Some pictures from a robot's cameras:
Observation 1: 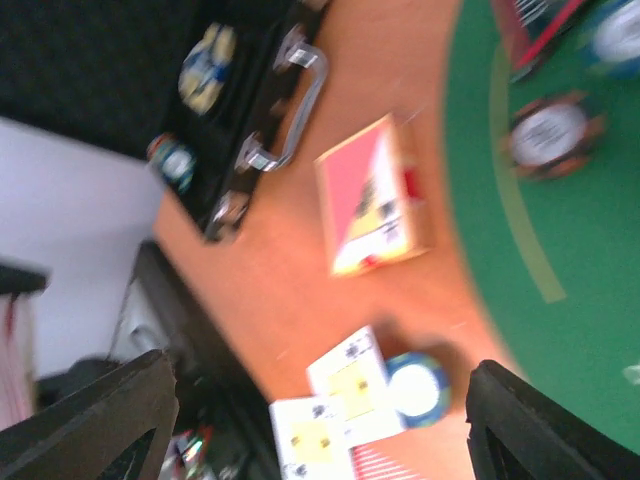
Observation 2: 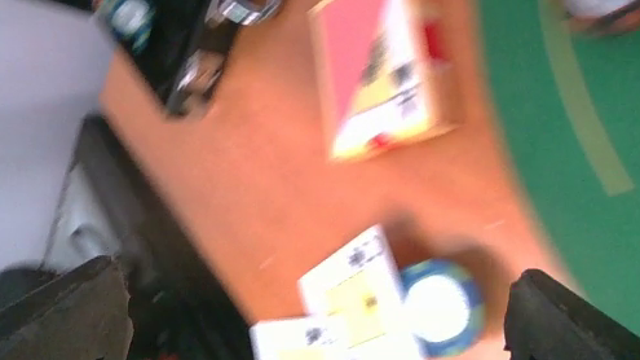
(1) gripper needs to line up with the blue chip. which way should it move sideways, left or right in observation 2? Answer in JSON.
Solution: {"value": "right"}
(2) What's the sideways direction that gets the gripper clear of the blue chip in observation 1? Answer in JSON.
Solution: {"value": "left"}
